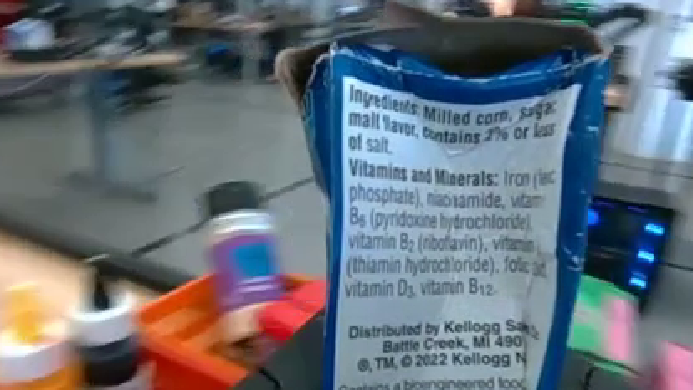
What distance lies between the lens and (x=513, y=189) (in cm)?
6.9

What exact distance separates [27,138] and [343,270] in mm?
4534

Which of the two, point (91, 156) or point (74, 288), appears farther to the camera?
point (91, 156)

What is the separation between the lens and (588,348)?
214mm

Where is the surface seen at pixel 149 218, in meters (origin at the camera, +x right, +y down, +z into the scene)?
(-0.994, 0.122, 2.734)

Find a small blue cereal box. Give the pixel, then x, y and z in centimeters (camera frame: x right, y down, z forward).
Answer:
(456,260), at (1.4, 0.8, 6.8)

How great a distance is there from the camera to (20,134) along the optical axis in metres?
3.98

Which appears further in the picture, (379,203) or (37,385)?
(37,385)

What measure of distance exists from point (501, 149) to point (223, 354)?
0.31 m

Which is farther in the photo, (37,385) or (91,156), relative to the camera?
(91,156)

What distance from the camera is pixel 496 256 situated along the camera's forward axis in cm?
6.8

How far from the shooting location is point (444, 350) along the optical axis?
66 mm

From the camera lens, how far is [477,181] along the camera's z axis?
2.73 inches

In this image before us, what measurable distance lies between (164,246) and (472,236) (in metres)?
2.52

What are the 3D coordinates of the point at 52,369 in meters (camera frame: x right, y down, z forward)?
(-0.129, 0.076, 0.232)

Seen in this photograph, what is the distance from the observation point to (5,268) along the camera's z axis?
0.48 metres

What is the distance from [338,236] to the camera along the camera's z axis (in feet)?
0.22
